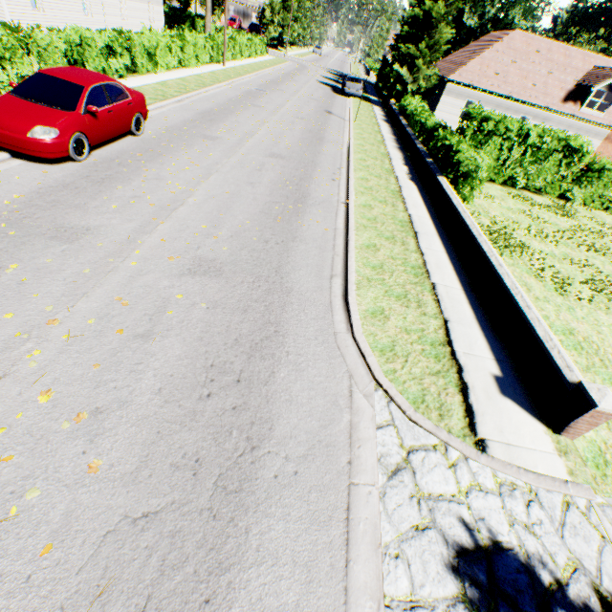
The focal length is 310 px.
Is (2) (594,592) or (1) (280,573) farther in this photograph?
(2) (594,592)

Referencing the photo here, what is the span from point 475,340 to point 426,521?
12.3 feet

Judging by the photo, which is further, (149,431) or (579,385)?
(579,385)

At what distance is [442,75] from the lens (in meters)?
27.2

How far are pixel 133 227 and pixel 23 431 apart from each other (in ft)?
14.9

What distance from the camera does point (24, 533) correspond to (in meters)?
2.80

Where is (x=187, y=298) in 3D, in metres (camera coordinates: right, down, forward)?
(-2.10, -0.13, 5.43)

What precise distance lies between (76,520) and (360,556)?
9.36ft

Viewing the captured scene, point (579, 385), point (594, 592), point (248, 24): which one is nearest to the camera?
point (594, 592)

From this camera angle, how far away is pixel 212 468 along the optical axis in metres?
3.53

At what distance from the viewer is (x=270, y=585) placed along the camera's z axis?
291 centimetres

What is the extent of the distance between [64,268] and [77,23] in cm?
2989

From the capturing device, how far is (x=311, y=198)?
9914 millimetres

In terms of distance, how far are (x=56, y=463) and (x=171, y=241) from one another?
4522mm

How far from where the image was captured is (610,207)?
17375 millimetres

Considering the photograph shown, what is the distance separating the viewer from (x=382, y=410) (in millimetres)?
4594

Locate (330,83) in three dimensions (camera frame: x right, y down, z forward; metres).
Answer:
(2.80, -25.57, 35.19)

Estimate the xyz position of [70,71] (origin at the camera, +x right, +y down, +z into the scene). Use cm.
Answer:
(-658, -656, 855)

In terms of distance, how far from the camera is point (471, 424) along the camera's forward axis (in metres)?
4.67

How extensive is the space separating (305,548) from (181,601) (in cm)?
120

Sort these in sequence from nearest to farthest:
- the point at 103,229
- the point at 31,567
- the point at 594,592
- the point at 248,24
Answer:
the point at 31,567, the point at 594,592, the point at 103,229, the point at 248,24

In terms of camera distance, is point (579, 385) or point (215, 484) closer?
point (215, 484)

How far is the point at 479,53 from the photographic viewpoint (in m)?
26.8
